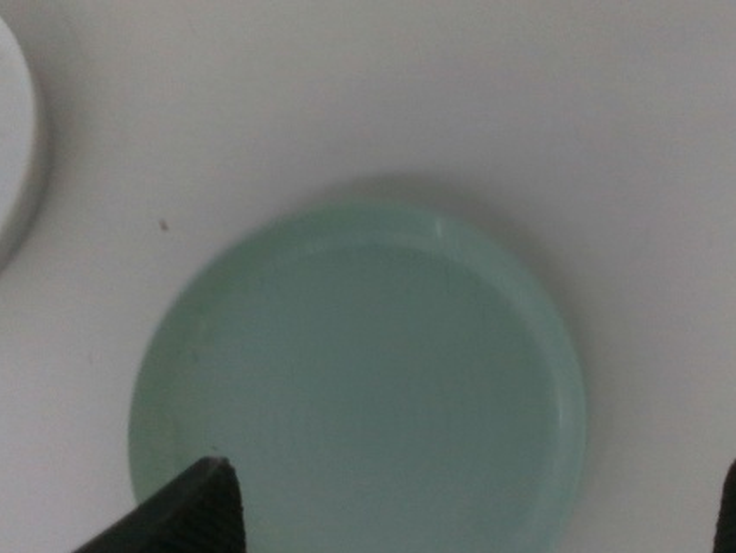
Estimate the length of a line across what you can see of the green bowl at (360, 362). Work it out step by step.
Actual size ≈ 18.9 cm
Edge pixels: (132, 412), (584, 412)
Size in pixels = 584 − 132 = 452 px
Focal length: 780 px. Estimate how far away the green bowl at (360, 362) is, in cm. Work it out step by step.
Distance = focal length × actual size / size in pixels = 780 × 18.9 / 452 = 32.6 cm
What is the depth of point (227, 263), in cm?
33.9
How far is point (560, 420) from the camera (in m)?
0.308
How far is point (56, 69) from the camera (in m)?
0.392
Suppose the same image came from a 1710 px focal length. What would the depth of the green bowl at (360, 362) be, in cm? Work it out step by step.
Distance = focal length × actual size / size in pixels = 1710 × 18.9 / 452 = 71.5 cm
